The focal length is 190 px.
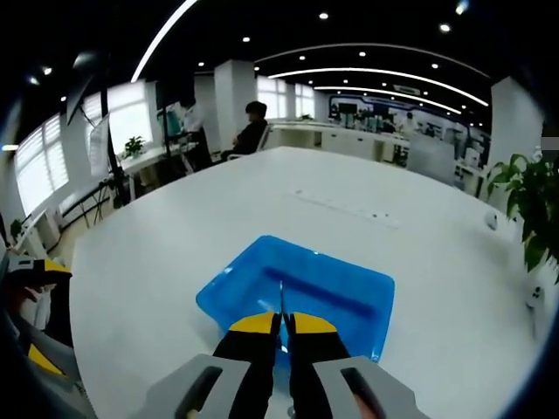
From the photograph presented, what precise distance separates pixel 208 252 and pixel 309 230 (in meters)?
0.180

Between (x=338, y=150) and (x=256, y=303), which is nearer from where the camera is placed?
(x=256, y=303)

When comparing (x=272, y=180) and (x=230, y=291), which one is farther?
(x=272, y=180)

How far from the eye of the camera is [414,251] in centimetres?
26.2

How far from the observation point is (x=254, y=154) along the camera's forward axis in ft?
2.898

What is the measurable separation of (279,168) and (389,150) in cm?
380.4

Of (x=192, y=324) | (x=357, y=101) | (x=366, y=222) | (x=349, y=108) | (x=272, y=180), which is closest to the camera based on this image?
(x=192, y=324)

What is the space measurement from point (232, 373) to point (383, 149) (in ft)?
10.554

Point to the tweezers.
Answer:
[283,309]

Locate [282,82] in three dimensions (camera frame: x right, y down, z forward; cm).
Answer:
(1.8, -433.4, 452.2)

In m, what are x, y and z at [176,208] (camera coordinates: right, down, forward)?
(-0.274, -0.037, 0.426)

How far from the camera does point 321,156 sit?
803 millimetres

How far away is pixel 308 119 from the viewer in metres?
4.771

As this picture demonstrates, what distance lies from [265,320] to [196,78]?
16.468 ft

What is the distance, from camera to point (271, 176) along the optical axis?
0.578 m

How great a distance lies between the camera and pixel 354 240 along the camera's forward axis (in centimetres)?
29.9

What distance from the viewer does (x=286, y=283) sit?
8.88 inches

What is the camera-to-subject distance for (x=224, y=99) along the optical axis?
3027 millimetres
